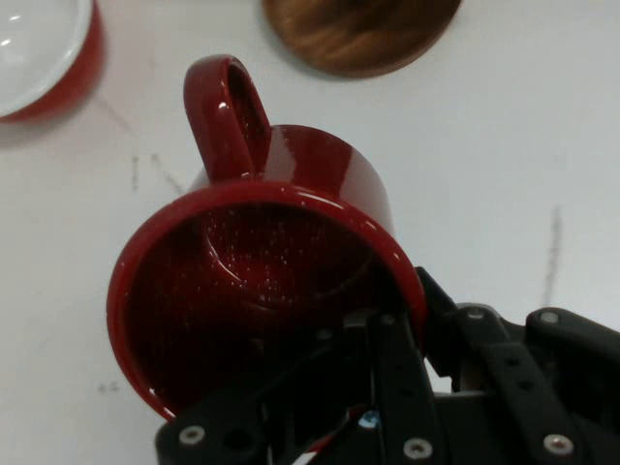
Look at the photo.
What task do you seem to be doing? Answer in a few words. Gripping a red mug
Find the distance between the surface at (59, 216) and the camera. Answer in m. 0.425
dist the red mug near (281, 271) to the surface at (36, 46)? Answer in m. 0.319
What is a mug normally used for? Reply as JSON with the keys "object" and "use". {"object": "mug", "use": "holding drinks"}
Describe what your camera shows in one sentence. A black gripper is at the rim of a shiny red mug above a white surface, with part of a red and white container and a round brown wooden object at the top edge.
Estimate depth: the surface at (14, 247). Answer in m. 0.426
